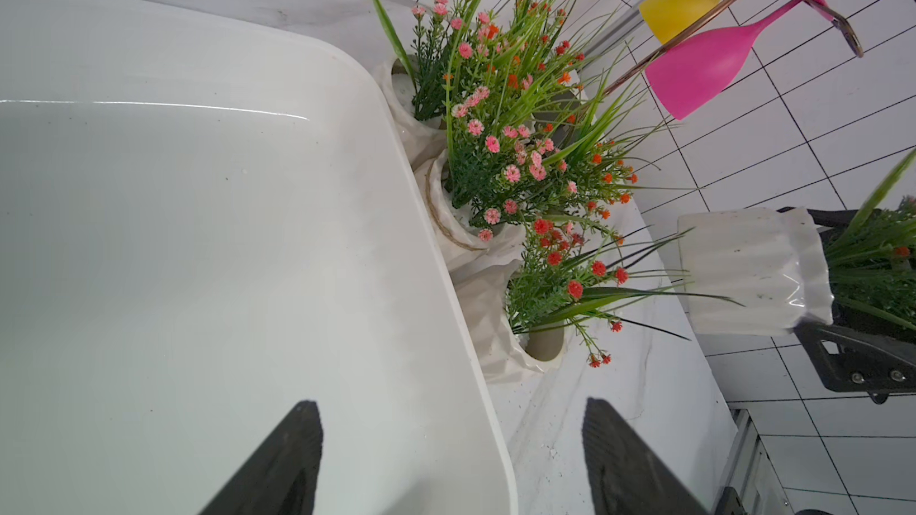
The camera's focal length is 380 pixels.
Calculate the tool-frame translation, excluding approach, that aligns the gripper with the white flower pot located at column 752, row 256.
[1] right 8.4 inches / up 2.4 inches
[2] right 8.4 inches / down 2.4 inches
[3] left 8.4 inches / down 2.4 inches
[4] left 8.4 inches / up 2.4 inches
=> 2
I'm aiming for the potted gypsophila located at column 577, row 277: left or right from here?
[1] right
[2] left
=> 1
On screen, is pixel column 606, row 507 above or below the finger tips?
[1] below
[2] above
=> 1
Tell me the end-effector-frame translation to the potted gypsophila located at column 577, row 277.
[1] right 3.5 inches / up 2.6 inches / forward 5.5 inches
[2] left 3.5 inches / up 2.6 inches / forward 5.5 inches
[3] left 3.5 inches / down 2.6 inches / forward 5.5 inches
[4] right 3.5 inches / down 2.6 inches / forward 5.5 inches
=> 4
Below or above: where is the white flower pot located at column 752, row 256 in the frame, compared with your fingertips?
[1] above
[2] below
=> 1
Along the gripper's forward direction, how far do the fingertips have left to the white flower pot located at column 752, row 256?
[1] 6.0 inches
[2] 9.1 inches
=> 1
